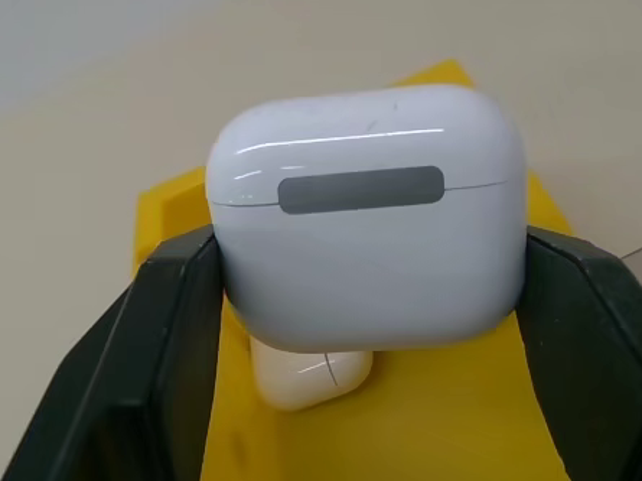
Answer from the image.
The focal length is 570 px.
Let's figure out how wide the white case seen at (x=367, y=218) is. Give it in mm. 47 millimeters
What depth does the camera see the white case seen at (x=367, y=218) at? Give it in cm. 8 centimeters
